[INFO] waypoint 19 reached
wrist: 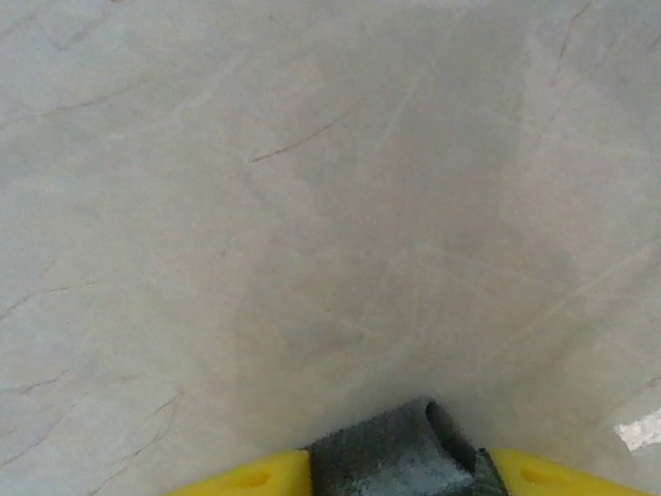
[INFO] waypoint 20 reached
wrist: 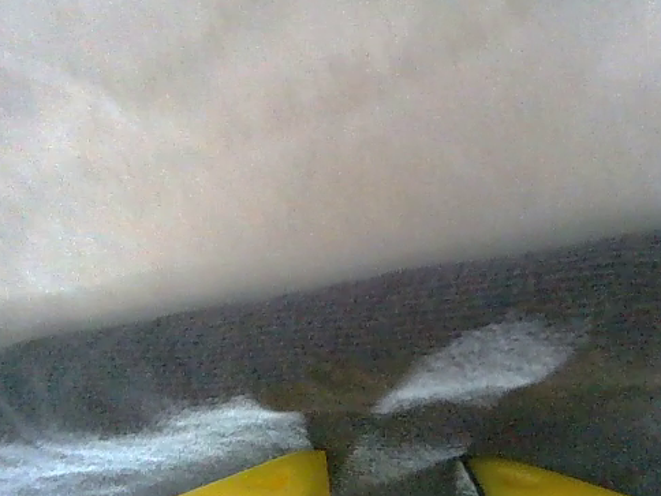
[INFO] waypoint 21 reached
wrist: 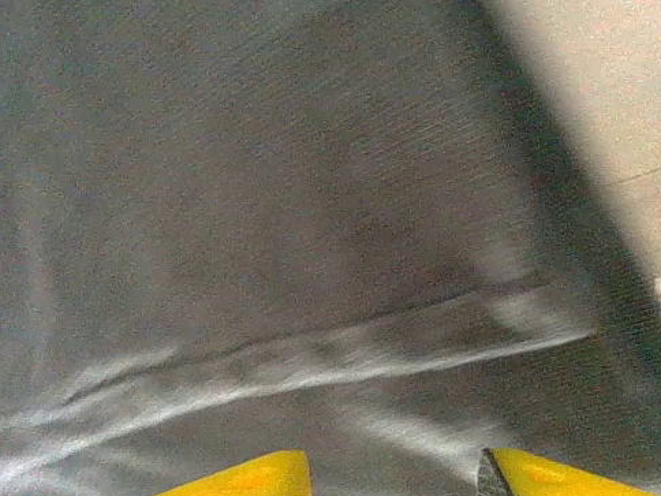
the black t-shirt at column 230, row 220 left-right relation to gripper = Left.
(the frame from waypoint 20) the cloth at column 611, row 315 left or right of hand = Right.
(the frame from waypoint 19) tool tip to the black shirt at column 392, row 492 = 0.4 cm.
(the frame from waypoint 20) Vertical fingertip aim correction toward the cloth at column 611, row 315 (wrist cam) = Up.
